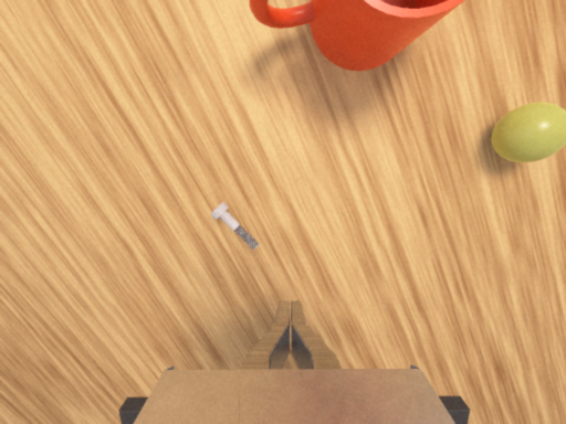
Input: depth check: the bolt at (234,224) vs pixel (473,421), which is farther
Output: pixel (473,421)
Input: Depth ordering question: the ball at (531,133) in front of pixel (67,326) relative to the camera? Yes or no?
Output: yes
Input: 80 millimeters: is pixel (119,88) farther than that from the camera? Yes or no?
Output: yes
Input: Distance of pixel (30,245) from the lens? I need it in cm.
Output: 23.0 centimeters
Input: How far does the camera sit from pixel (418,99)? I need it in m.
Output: 0.188 meters
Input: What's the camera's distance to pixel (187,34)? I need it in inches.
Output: 7.1 inches
